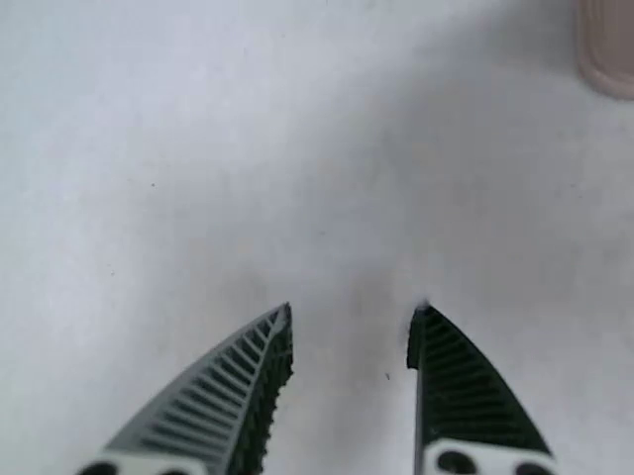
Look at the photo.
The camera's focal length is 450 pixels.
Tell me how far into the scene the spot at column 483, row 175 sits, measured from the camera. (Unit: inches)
5.5
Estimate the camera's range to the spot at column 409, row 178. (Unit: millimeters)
147
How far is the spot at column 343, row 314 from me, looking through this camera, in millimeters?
144
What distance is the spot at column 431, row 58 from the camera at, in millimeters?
154
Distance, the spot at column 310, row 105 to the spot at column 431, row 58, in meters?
0.045
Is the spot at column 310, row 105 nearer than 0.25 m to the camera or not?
Yes
